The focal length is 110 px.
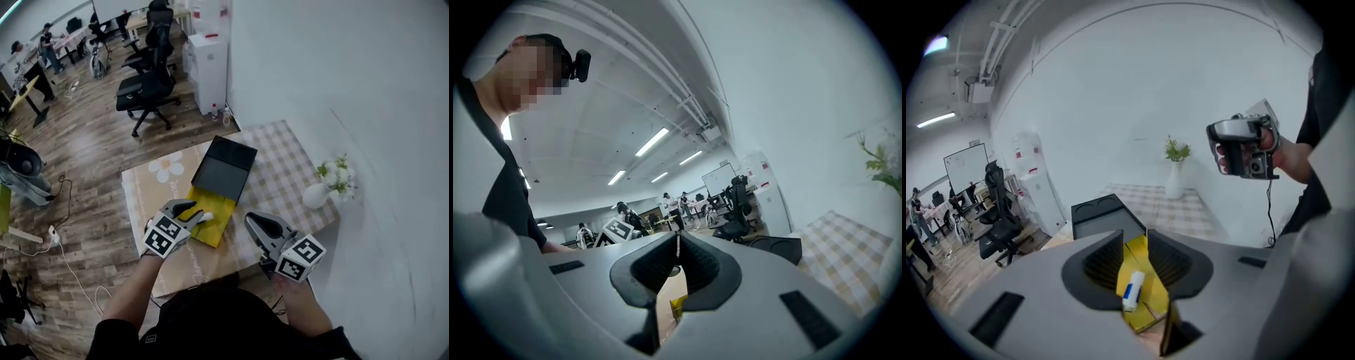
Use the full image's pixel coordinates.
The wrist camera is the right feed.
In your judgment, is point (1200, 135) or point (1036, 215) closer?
point (1200, 135)

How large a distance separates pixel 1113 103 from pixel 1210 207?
0.977 meters

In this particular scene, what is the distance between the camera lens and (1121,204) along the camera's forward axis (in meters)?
0.419

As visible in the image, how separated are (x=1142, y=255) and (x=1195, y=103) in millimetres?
762

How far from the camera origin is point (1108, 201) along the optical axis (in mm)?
436

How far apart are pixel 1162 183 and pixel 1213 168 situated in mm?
345

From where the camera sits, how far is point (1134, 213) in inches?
18.80

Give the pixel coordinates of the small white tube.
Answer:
(1131, 289)

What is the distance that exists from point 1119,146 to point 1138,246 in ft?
1.964

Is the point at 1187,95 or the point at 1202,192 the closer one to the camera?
the point at 1187,95

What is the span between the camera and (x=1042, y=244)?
1.018 meters

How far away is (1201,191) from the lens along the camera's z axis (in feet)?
2.079

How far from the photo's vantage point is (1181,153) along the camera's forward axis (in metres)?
0.442

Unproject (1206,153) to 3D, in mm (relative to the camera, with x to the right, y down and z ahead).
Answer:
(446, -157, 548)

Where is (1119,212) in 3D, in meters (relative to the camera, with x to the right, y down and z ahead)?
(-0.047, 0.126, 0.395)

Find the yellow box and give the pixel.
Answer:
[1150,294]

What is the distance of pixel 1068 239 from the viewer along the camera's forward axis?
1.107 feet

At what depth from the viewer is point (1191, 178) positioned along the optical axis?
62.8 centimetres
